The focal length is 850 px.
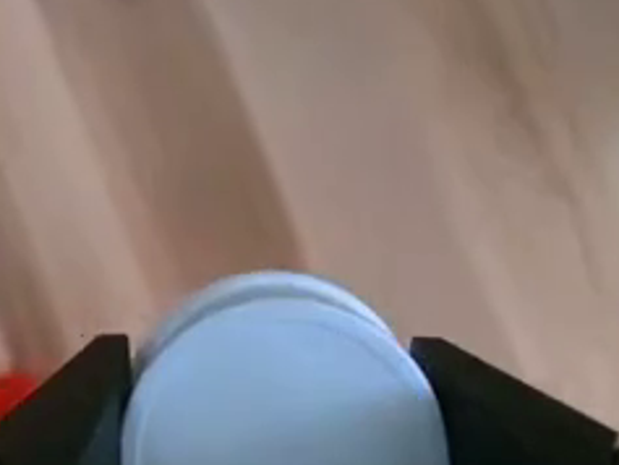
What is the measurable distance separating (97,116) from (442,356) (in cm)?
15.7

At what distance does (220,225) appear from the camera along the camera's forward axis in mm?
236

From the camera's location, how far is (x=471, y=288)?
24.3 cm

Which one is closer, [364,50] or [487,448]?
[487,448]

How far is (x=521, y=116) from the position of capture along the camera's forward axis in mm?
243

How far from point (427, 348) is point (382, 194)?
0.139m

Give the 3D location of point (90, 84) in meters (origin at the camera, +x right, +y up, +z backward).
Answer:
(-0.061, 0.041, -0.231)

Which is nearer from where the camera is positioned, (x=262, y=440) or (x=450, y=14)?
(x=262, y=440)

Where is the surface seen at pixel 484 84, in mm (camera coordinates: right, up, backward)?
(47, 41, -241)

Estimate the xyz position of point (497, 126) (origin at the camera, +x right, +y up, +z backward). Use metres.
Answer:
(0.051, 0.029, -0.242)

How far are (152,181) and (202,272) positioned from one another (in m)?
0.029

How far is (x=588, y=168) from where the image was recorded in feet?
0.803

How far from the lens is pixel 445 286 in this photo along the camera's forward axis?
242 millimetres

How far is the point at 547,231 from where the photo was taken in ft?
0.802

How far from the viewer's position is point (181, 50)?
0.765 ft

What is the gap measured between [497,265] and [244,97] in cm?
8.4

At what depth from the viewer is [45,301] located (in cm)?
23.2

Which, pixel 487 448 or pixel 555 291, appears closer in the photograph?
pixel 487 448

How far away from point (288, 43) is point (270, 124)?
2.3 centimetres

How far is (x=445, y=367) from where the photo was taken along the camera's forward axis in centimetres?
9.7

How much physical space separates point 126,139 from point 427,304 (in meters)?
0.095
